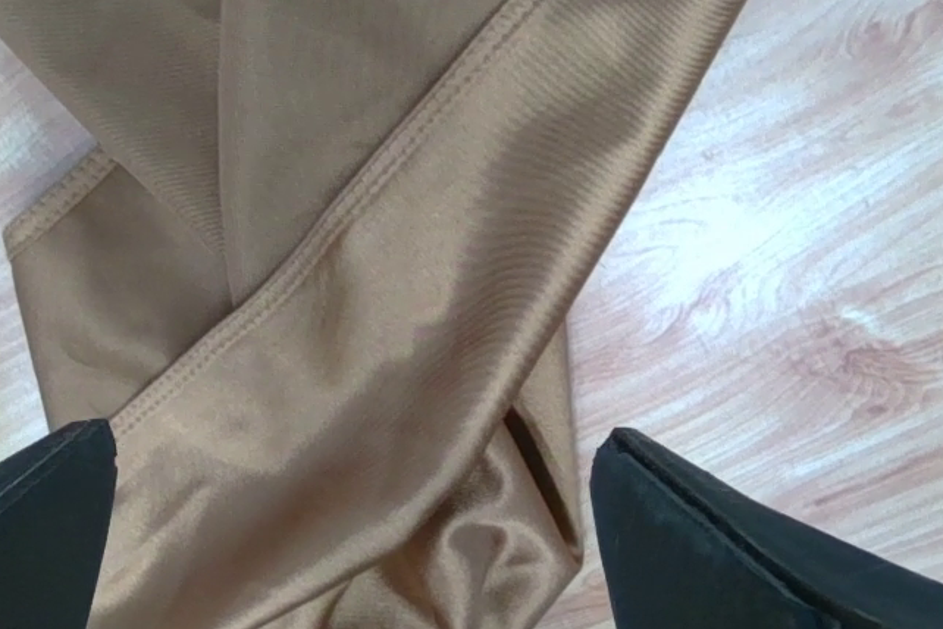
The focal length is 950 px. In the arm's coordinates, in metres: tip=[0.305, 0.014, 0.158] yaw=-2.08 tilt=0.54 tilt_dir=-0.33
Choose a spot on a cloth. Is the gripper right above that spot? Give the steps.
Cloth: at (366, 12)
Where the gripper would land: (404, 226)
Error right in the picture ≈ -0.010 m
Error up in the picture ≈ 0.062 m
Picture right, in the arm's axes = (cos(yaw), sin(yaw)) = (cos(-2.08), sin(-2.08)) = (-0.487, -0.873)
Picture up, in the arm's axes = (-sin(yaw), cos(yaw)) = (0.873, -0.487)
Move = error right × picture right + error up × picture up = -0.010 × (-0.487, -0.873) + 0.062 × (0.873, -0.487) = (0.059, -0.021) m
Goal = tip + move = (0.305, 0.014) + (0.059, -0.021) = (0.364, -0.007) m
Length of the move = √(0.059² + (-0.021)²) = 0.063 m
Lined up (within 0.02 m)? 0.063 ≥ 0.02, so no
